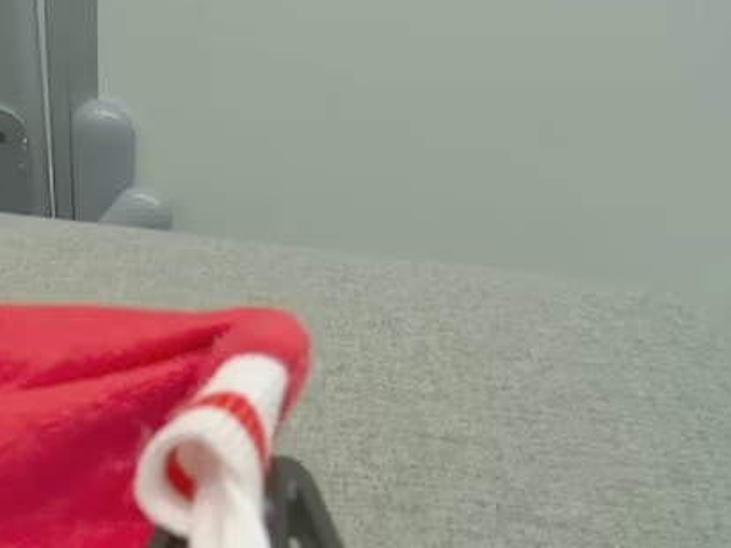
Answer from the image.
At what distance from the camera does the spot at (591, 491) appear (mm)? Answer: 195 mm
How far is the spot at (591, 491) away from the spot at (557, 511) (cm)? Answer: 1.2 cm
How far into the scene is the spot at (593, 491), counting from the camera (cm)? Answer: 19.5 cm
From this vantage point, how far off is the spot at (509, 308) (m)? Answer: 0.241 m
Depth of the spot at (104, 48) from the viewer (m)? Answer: 0.489 m
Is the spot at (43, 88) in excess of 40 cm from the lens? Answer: yes
